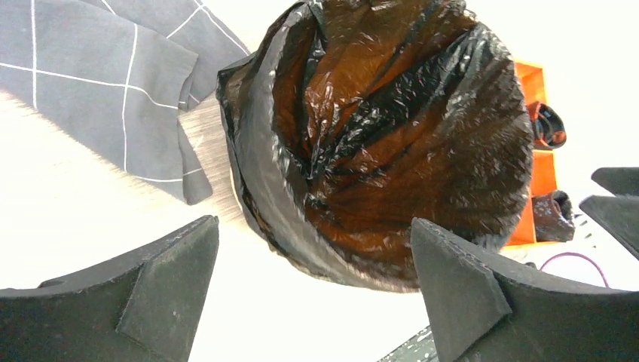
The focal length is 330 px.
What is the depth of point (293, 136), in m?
0.362
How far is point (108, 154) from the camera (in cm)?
36.0
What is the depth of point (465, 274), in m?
0.093
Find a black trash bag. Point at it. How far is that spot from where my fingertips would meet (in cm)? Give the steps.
Where the fingertips would meet: at (314, 222), depth ~ 14.9 cm
Black trash bag: at (378, 127), depth ~ 38.5 cm
Forward = object depth - fingertip depth = 38.5 - 14.9 = 23.6 cm
Right of the fingertips ~ 7.2 cm
Down from the fingertips ~ -8.3 cm
Total distance = sqrt(forward**2 + right**2 + down**2) = sqrt(23.6**2 + 7.2**2 + (-8.3)**2) = 26.0 cm
